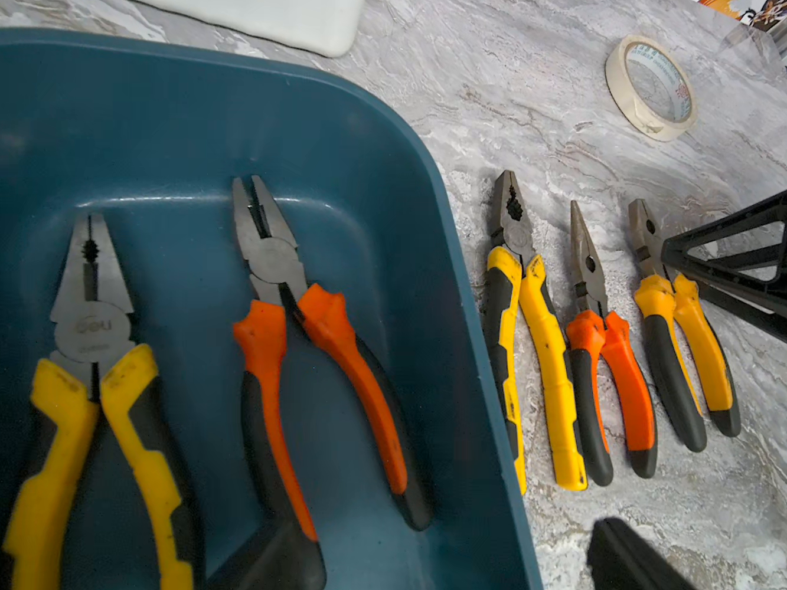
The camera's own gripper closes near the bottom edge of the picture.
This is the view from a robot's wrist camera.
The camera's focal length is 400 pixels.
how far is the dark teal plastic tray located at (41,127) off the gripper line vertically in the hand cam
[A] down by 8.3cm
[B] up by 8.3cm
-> B
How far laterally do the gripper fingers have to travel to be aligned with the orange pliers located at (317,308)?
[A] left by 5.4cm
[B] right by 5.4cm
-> A
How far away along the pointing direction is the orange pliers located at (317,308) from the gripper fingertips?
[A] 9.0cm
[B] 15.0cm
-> A
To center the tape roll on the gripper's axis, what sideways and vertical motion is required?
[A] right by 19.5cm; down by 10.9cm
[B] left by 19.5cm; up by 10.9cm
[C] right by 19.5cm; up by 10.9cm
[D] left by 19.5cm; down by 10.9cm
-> C
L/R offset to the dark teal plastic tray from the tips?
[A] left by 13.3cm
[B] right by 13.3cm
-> A
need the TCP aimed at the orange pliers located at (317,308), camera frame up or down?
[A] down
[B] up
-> B
